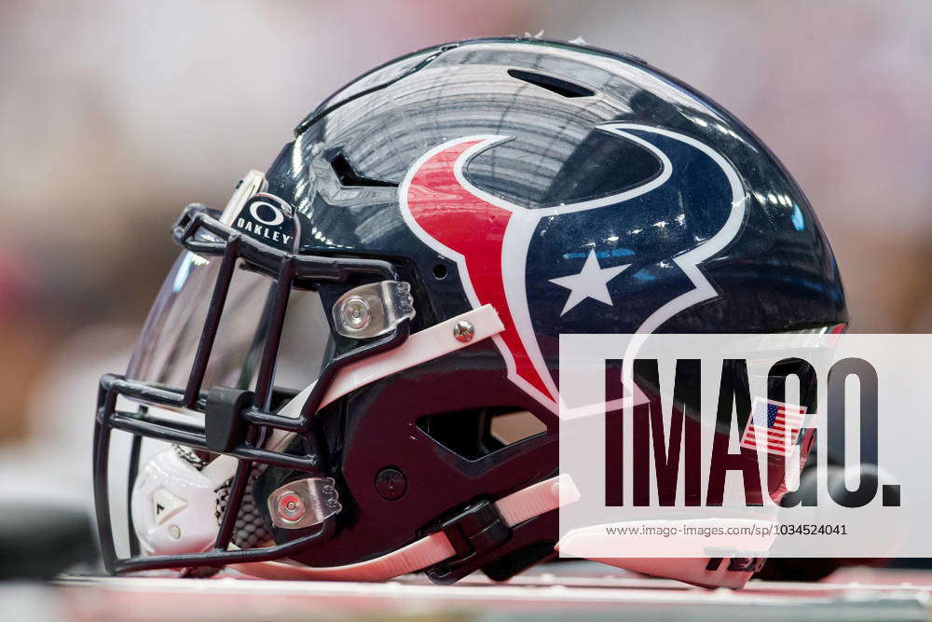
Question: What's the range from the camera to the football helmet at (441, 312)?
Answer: 0.715 m

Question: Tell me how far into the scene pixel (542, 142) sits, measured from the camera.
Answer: 0.722 m

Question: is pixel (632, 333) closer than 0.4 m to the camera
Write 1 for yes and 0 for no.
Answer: 0

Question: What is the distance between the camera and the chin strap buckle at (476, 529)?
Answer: 0.721 m

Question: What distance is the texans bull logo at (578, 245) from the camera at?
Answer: 0.704 m

